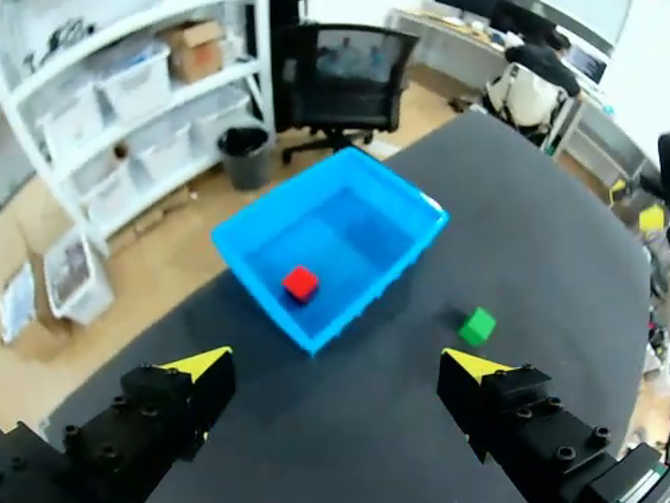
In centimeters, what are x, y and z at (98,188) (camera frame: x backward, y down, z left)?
(-88.1, -26.4, 101.0)

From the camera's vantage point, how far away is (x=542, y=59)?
1.126 metres

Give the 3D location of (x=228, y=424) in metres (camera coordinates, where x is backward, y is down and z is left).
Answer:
(-0.243, 0.182, 0.112)

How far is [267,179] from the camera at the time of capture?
137.3 cm

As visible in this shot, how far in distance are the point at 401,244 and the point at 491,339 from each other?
17.9cm

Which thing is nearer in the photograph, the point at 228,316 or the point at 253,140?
the point at 228,316

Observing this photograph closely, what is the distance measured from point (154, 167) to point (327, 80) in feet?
2.830

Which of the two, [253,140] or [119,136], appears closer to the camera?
[119,136]

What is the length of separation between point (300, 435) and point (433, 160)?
19.40 inches

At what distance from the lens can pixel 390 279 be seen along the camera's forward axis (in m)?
0.273

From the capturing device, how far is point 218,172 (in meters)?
1.449

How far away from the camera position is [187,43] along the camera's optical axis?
769 mm

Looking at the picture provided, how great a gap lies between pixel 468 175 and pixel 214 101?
1.364m

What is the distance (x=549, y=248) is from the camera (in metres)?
0.405

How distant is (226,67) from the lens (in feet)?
3.461

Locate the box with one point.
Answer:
(256, 265)

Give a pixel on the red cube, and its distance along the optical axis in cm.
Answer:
[299,281], 30.7 cm

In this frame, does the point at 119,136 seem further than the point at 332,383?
Yes

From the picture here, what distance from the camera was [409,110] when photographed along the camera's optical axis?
195.8 centimetres
